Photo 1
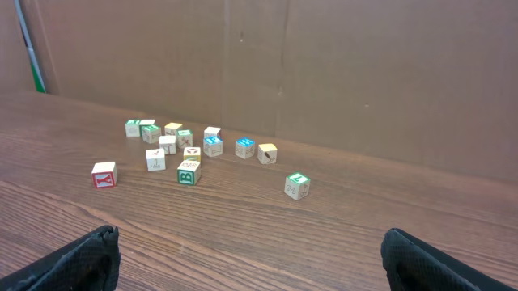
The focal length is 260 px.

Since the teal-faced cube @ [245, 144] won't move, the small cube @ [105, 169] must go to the right in the image to meet it.
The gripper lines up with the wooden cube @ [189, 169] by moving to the left.
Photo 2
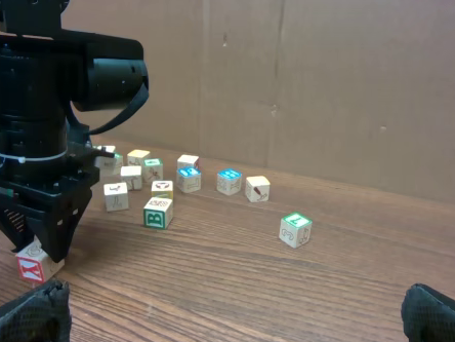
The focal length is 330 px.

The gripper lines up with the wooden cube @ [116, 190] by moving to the left.
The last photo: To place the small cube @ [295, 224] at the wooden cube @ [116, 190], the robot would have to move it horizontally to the left in the image.
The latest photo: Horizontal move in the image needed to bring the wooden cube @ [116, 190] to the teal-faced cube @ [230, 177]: right.
